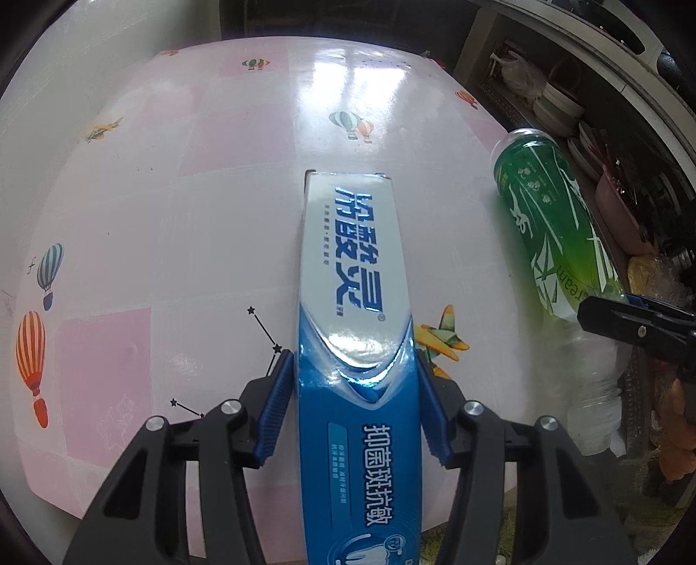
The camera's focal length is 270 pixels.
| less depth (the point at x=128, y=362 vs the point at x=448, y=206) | The point at x=128, y=362. |
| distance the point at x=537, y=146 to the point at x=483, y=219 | 8 centimetres. |
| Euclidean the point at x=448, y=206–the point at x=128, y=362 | 23 centimetres. |
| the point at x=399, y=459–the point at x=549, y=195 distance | 18 centimetres. |
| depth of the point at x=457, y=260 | 16 centimetres. |
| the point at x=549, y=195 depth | 13 centimetres. |
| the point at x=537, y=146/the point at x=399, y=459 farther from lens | The point at x=537, y=146. |
